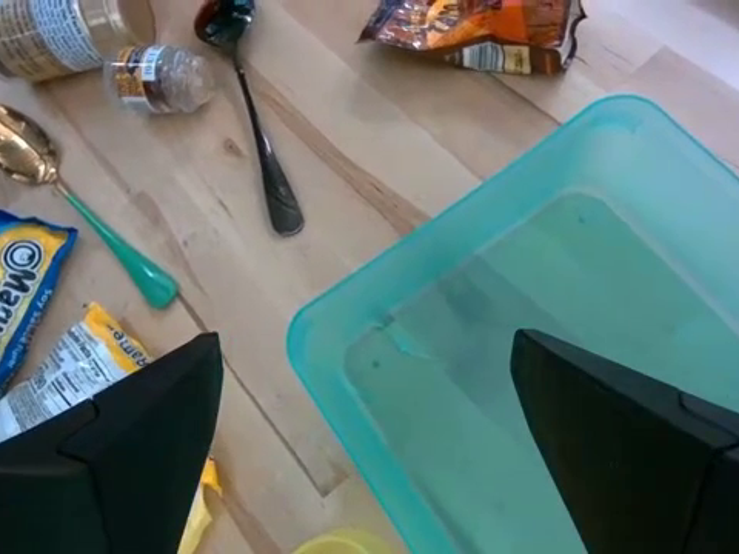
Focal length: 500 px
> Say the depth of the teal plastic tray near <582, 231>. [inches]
10.6 in
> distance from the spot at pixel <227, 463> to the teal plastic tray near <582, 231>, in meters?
0.224 m
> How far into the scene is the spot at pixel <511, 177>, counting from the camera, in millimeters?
223 mm
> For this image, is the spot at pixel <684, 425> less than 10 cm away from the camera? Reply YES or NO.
YES
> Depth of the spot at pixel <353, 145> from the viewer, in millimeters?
304 mm
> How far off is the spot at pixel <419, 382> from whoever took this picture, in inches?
10.2 in
